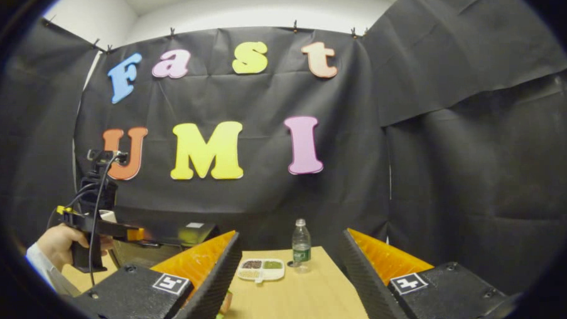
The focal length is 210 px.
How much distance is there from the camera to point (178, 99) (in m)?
0.91

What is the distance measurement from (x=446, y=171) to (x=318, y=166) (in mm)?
565

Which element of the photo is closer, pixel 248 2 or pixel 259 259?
pixel 259 259

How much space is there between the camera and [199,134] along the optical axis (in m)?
0.91

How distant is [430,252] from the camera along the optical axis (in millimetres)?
582

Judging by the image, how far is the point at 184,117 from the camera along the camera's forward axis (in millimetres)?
912

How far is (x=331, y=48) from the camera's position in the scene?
100.5cm

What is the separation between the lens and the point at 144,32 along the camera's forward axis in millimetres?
981

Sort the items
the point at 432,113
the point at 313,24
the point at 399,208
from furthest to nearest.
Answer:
1. the point at 313,24
2. the point at 399,208
3. the point at 432,113

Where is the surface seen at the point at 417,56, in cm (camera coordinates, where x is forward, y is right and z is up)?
(60.2, 55.4, 48.0)

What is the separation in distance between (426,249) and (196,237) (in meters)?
0.86

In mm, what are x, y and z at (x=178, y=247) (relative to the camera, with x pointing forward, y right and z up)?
(421, -268, -253)

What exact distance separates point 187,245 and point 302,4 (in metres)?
1.92

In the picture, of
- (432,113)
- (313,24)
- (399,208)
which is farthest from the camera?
(313,24)

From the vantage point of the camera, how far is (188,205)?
0.86 metres

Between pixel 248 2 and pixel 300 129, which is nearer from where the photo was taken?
pixel 300 129

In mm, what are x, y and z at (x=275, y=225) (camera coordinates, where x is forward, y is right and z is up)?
(906, -36, -352)

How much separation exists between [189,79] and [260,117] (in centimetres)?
46.3

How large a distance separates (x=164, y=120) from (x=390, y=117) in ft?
3.67

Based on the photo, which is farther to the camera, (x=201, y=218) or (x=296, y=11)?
(x=296, y=11)

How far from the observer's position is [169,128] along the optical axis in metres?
0.89

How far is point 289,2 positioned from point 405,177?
1.72 meters

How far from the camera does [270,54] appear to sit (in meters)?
0.99
